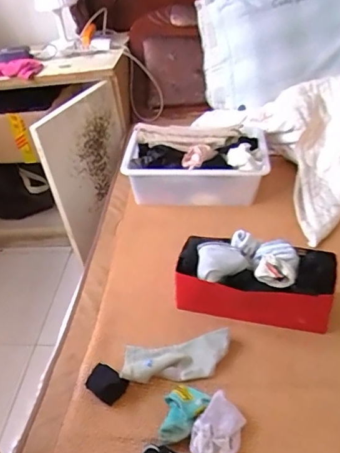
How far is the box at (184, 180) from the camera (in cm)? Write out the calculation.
Opposite edges: (120, 167), (270, 167)
Actual size: about 40.0 cm
Size in the image = 270 - 120 = 150 px
Focal length: about 440 px
Distance from the camera = focal length * actual size / size in the image = 440 * 40.0 / 150 = 117.3 cm
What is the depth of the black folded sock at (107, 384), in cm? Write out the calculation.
Opposite edges: (91, 371), (122, 395)
Actual size: about 6.6 cm
Size in the image = sqrt((122 - 91)^2 + (395 - 371)^2) = 39 px
Distance from the camera = focal length * actual size / size in the image = 440 * 6.6 / 39 = 74.5 cm
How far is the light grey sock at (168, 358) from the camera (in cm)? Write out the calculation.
Opposite edges: (120, 370), (228, 349)
Actual size: about 19.1 cm
Size in the image = sqrt((228 - 120)^2 + (370 - 349)^2) = 110 px
Distance from the camera = focal length * actual size / size in the image = 440 * 19.1 / 110 = 76.4 cm
